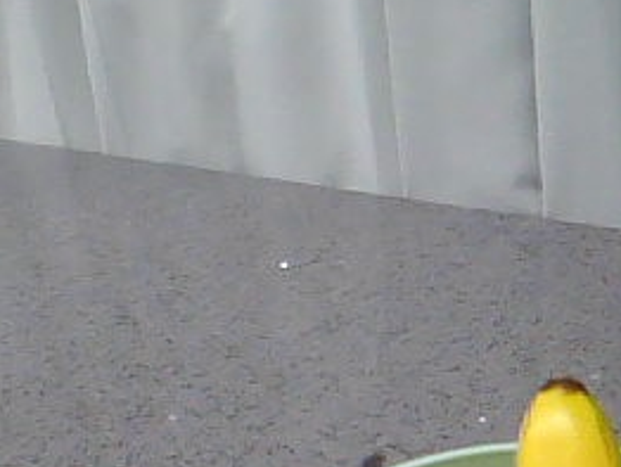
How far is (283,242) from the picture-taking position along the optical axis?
2.809ft

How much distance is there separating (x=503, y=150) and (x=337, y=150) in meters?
0.148

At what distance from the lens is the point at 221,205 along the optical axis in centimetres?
94.0

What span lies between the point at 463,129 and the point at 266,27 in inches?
7.24

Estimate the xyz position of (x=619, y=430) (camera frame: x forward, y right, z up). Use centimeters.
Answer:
(58.8, 15.7, -10.0)

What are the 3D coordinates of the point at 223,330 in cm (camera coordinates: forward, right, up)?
(73.6, -5.5, -6.1)

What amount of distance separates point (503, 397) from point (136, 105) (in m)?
0.519

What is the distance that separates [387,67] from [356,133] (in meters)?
0.068

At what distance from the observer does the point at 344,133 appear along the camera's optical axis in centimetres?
91.8

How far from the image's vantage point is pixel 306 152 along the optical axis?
0.948 metres

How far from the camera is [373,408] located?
2.073 ft

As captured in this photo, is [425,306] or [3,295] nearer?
[425,306]

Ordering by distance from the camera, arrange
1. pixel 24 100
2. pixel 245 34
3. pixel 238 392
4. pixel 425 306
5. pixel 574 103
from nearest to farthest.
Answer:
pixel 238 392 → pixel 425 306 → pixel 574 103 → pixel 245 34 → pixel 24 100

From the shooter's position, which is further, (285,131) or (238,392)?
(285,131)

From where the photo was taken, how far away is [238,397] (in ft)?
2.166

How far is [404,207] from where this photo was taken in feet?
2.933

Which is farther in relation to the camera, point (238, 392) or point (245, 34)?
point (245, 34)

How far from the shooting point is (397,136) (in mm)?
884

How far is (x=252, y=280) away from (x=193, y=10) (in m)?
0.269

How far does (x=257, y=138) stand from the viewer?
3.189ft

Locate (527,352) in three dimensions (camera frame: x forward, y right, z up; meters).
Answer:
(0.670, 0.125, -0.069)

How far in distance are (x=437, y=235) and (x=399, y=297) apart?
0.315 feet

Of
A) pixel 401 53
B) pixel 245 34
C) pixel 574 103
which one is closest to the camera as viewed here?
pixel 574 103
